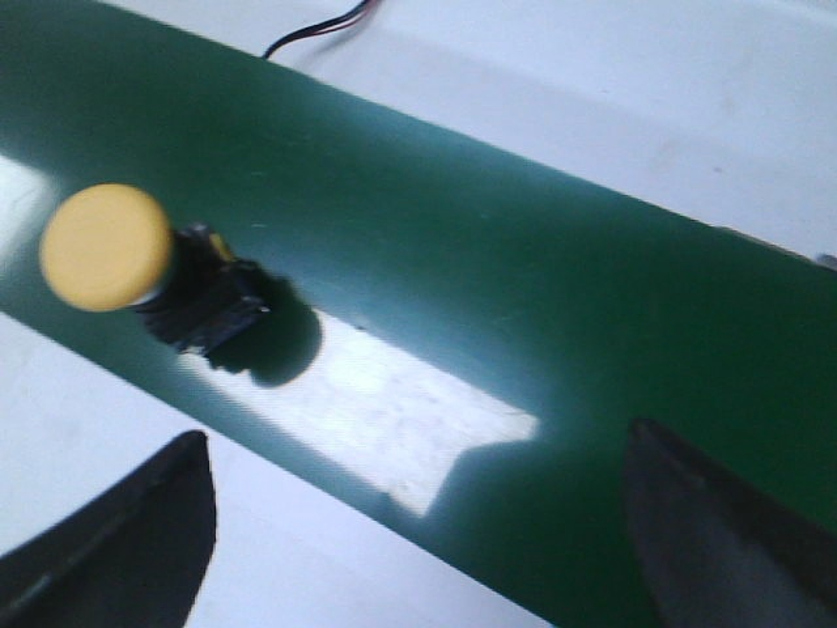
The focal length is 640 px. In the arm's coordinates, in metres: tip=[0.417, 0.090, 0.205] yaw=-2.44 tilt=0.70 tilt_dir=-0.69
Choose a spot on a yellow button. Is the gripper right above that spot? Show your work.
Yellow button: at (109, 241)
Where the gripper would land: (477, 495)
Offset right in the picture ≈ -0.098 m
Offset up in the picture ≈ 0.070 m
Picture right, in the arm's axes = (cos(yaw), sin(yaw)) = (cos(-2.44), sin(-2.44)) = (-0.764, -0.645)
Picture up, in the arm's axes = (-sin(yaw), cos(yaw)) = (0.645, -0.764)
Move = offset right × picture right + offset up × picture up = -0.098 × (-0.764, -0.645) + 0.070 × (0.645, -0.764) = (0.120, 0.010) m
Goal = tip + move = (0.417, 0.090) + (0.120, 0.010) = (0.537, 0.100) m
Length of the move = √(0.120² + 0.010²) = 0.120 m
Lined up (within 0.02 m)? 0.120 ≥ 0.02, so no
